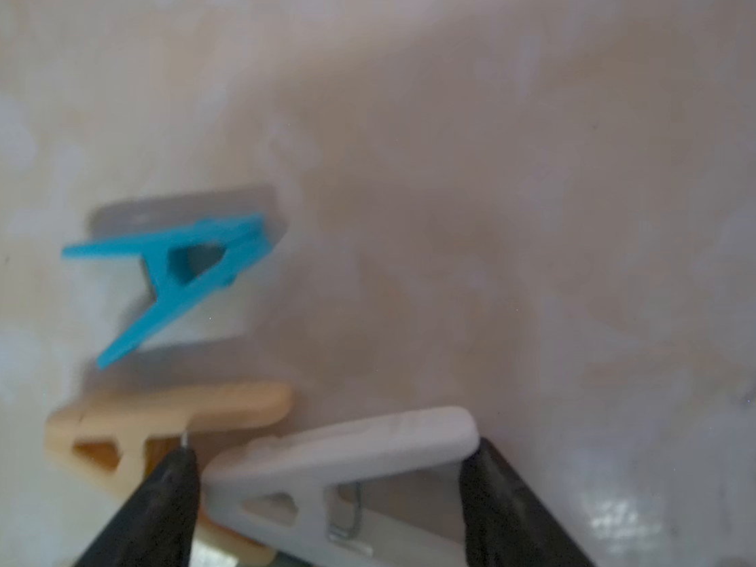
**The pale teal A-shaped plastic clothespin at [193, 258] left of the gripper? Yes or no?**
Yes

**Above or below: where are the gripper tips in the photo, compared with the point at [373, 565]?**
Above

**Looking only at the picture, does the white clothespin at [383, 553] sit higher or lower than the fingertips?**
Lower

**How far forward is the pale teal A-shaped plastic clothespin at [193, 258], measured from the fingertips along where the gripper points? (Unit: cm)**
About 3.1 cm

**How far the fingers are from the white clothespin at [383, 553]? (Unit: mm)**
About 17 mm

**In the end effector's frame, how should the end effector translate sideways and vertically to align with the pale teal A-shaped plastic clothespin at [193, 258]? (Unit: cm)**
3.4 cm left / 3.1 cm up

